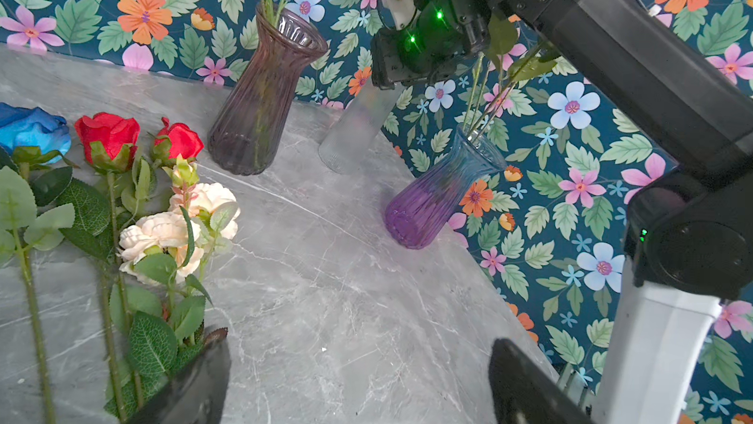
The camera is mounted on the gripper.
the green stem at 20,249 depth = 26.7 centimeters
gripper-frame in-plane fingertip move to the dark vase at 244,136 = 16.2 centimeters to the left, then 6.5 centimeters down
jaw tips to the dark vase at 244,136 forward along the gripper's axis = 36.4 centimeters
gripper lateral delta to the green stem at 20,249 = 28.7 centimeters to the left
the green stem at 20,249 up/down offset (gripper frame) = 8.3 centimeters down
